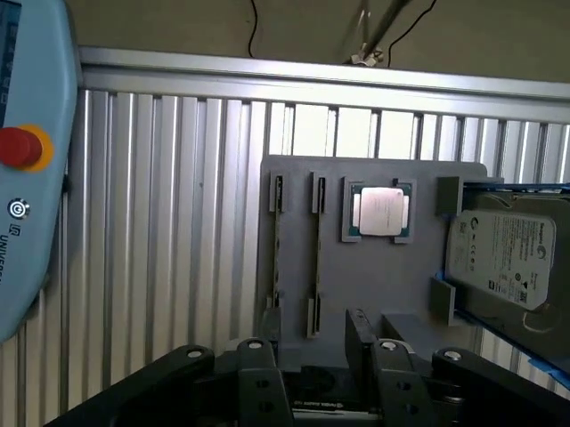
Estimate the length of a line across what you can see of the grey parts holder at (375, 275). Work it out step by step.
Real size ≈ 17.1 cm
Opposite edges: (258, 260), (442, 266)
Size in pixels = sqrt((442 - 258)^2 + (266 - 260)^2) = 184 px
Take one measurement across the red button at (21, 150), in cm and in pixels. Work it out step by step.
Real size ≈ 2.7 cm
Opposite edges: (21, 129), (21, 166)
Size in pixels = 166 - 129 = 37 px
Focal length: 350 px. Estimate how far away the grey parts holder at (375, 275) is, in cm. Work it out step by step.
Depth = focal length * real size / size in pixels = 350 * 17.1 / 184 = 32.5 cm
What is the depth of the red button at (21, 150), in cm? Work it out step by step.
Depth = focal length * real size / size in pixels = 350 * 2.7 / 37 = 25.5 cm
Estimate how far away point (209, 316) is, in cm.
33.0
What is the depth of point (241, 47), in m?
1.117
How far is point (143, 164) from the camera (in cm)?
31.9
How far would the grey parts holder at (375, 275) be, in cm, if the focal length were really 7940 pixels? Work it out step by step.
Depth = focal length * real size / size in pixels = 7940 * 17.1 / 184 = 737.9 cm
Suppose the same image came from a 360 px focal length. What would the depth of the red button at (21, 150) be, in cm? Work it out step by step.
Depth = focal length * real size / size in pixels = 360 * 2.7 / 37 = 26.3 cm
